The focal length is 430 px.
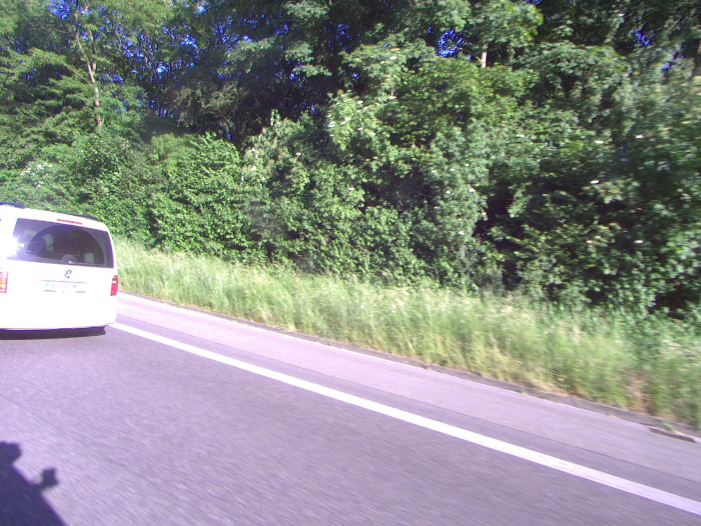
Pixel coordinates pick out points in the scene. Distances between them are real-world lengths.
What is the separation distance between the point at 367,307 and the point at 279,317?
2088mm

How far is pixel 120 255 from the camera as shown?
21.2 feet

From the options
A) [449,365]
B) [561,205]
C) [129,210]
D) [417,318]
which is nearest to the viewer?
[449,365]

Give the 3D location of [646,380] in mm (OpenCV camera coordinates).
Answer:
(4454, 1698, 6389)

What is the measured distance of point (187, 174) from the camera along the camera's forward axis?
18.2 metres

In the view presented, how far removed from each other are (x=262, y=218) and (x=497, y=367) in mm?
10381

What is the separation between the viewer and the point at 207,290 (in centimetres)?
1197

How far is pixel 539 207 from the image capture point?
1093 centimetres

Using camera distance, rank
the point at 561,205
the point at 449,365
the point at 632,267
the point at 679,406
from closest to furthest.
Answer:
1. the point at 679,406
2. the point at 449,365
3. the point at 632,267
4. the point at 561,205

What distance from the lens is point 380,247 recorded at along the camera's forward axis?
42.8 ft

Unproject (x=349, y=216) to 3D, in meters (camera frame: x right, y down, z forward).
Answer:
(-0.03, -1.40, 13.52)

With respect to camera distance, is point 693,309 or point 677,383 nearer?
point 677,383

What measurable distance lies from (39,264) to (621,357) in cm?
854

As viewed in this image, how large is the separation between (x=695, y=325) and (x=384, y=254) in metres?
8.57

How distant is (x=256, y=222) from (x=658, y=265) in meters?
12.1

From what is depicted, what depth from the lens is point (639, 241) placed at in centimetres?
945

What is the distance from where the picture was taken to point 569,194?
34.4 ft

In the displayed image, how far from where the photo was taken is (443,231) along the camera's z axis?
454 inches

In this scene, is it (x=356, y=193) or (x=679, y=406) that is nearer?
(x=679, y=406)

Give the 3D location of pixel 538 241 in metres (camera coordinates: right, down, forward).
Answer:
(4.68, -0.52, 10.71)

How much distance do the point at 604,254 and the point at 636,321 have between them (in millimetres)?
1622

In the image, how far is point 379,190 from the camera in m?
14.0

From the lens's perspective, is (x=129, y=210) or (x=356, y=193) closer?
(x=356, y=193)
